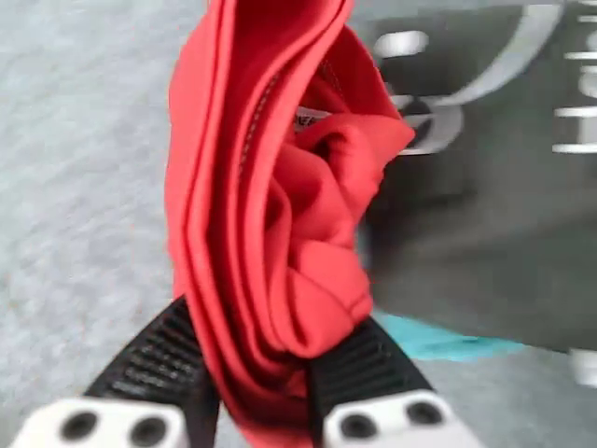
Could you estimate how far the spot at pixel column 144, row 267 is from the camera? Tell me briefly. The depth is 268 mm.
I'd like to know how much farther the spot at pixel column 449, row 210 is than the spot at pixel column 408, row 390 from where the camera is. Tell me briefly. by 99 mm
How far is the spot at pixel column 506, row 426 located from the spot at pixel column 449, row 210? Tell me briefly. About 150 mm apart.
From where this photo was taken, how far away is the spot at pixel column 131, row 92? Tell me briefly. Around 253 mm.
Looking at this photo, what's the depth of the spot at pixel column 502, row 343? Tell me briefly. Estimated at 196 mm.
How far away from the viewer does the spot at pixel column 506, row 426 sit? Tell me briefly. Close to 247 mm.
